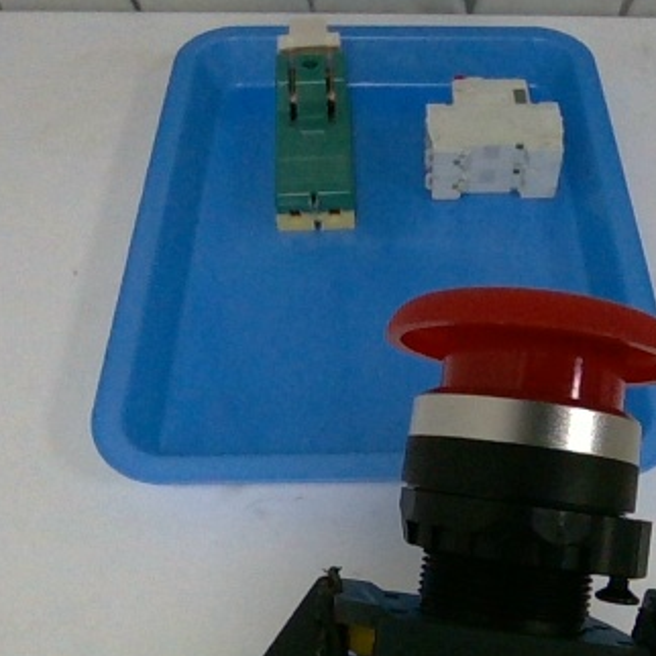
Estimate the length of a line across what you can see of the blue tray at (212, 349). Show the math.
Physical size ≈ 26.1 cm
Opposite edges: (129, 253), (642, 253)
Size in pixels = 642 - 129 = 513 px
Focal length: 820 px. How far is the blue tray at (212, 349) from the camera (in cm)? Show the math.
Distance = focal length · physical size / size in pixels = 820 · 26.1 / 513 = 41.7 cm
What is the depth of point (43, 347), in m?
0.416
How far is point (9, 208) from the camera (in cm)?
47.0
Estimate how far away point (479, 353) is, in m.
0.091
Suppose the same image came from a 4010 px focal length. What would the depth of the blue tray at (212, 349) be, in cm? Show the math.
Distance = focal length · physical size / size in pixels = 4010 · 26.1 / 513 = 204.0 cm
